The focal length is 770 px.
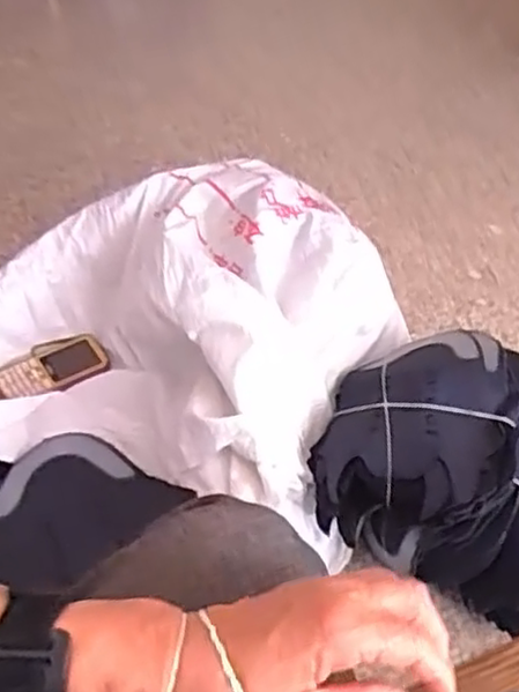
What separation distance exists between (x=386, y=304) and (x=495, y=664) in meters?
0.554

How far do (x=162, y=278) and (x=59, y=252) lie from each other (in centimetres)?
17.8

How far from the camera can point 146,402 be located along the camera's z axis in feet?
3.038

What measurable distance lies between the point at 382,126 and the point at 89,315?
68.7cm

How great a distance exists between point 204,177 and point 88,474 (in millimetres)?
381

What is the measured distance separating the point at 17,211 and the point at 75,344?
551 mm

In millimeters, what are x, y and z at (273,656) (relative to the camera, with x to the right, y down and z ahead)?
(7, 134, 329)

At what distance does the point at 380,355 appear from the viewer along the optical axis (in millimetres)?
915

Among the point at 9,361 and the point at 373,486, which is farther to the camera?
the point at 9,361

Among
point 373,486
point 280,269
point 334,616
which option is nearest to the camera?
point 334,616

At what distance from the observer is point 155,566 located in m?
0.430

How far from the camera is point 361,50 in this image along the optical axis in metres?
1.424

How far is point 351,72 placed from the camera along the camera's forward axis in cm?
142.4

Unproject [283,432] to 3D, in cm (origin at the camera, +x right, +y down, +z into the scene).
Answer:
(2.9, 9.4, 83.0)

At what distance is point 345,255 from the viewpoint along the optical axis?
2.935 ft

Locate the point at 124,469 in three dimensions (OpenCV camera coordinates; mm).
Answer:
(-147, 140, 892)

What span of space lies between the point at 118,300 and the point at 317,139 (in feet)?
2.108

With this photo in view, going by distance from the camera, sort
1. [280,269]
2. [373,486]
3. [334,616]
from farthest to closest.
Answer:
[280,269]
[373,486]
[334,616]

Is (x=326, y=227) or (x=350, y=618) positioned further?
(x=326, y=227)

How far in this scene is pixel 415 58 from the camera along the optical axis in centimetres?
135.4

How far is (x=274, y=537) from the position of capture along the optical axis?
1.434ft

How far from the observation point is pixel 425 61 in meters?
1.362

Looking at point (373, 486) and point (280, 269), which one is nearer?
point (373, 486)
